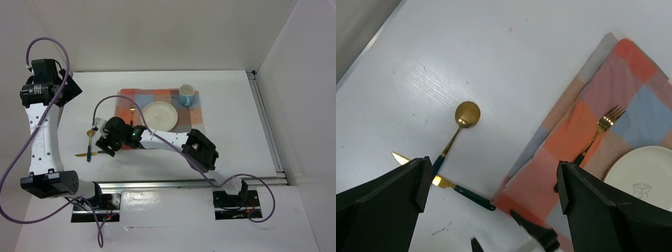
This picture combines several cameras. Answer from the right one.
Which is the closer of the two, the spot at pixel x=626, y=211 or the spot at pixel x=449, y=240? The spot at pixel x=626, y=211.
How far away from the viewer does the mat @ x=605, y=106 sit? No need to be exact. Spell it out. Four hundred eighty millimetres.
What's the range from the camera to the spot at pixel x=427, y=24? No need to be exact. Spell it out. Four hundred twenty-eight millimetres.
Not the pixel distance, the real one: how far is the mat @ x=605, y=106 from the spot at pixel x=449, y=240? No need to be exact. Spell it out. Three hundred sixty-four millimetres.
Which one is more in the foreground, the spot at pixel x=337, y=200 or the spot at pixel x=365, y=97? The spot at pixel x=337, y=200.
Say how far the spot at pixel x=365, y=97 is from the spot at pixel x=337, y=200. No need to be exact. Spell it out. Three hundred seventy-seven millimetres.
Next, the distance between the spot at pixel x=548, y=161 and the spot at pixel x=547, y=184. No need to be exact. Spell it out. Forty-four millimetres.
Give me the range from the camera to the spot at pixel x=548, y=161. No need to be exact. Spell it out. Four hundred sixty-four millimetres.
